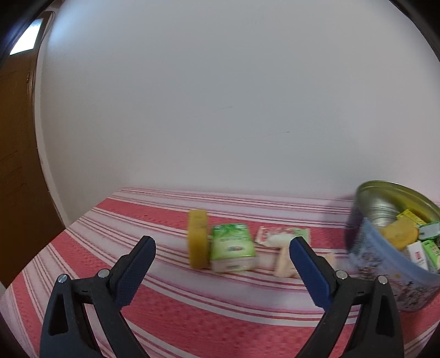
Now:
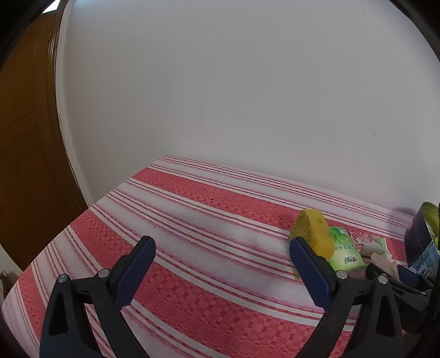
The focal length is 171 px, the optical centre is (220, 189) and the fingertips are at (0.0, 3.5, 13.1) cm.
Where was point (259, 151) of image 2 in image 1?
[198, 173]
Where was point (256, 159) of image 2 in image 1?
[198, 181]
